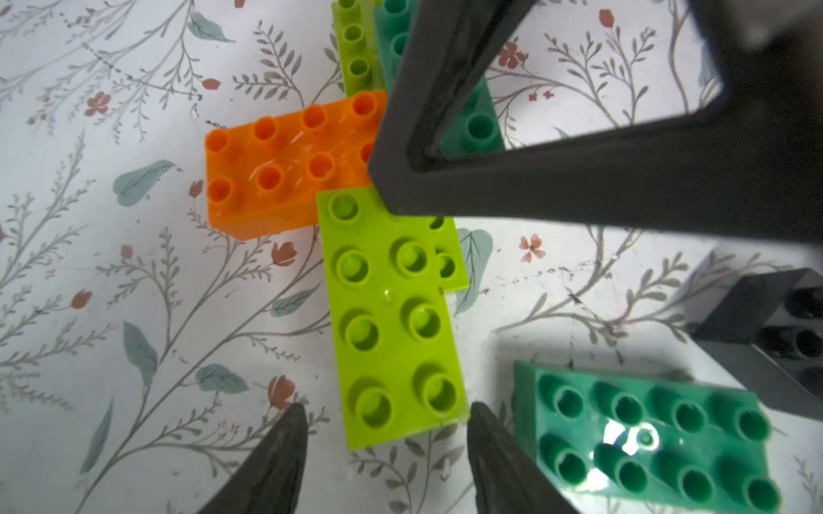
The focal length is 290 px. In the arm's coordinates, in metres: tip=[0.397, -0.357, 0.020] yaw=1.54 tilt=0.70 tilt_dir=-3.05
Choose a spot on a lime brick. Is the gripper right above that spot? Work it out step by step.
Lime brick: pixel (391, 320)
Going straight down, the gripper lands at: (395, 407)
Offset right in the image ~ 0.002 m
Offset up in the image ~ 0.029 m
Image right, in the arm's axes = (cos(yaw), sin(yaw)) = (cos(1.54), sin(1.54)) = (0.031, 1.000)
Image up, in the arm's axes = (-sin(yaw), cos(yaw)) = (-1.000, 0.031)
Move = offset right * image right + offset up * image up = 0.002 * (0.031, 1.000) + 0.029 * (-1.000, 0.031) = (-0.029, 0.003) m
Target = tip + move = (0.397, -0.357) + (-0.029, 0.003) = (0.368, -0.354) m
Distance to move = sqrt((-0.029)**2 + 0.003**2) = 0.029 m
Lined up (within 0.02 m)? 0.029 >= 0.02, so no
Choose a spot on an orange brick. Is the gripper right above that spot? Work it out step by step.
Orange brick: pixel (284, 164)
Going straight down, the gripper lands at: (395, 407)
Offset right in the image ~ -0.033 m
Offset up in the image ~ 0.076 m
Image right, in the arm's axes = (cos(yaw), sin(yaw)) = (cos(1.54), sin(1.54)) = (0.031, 1.000)
Image up, in the arm's axes = (-sin(yaw), cos(yaw)) = (-1.000, 0.031)
Move = offset right * image right + offset up * image up = -0.033 * (0.031, 1.000) + 0.076 * (-1.000, 0.031) = (-0.077, -0.031) m
Target = tip + move = (0.397, -0.357) + (-0.077, -0.031) = (0.320, -0.388) m
Distance to move = sqrt((-0.077)**2 + (-0.031)**2) = 0.083 m
Lined up (within 0.02 m)? 0.083 >= 0.02, so no
